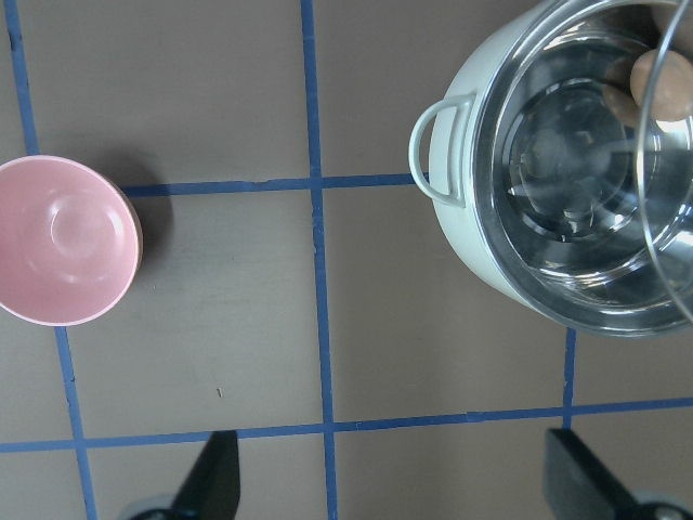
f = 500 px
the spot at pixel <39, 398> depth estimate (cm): 47.2
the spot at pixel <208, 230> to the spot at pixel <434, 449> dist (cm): 30.7
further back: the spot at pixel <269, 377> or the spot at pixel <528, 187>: spot at pixel <269, 377>
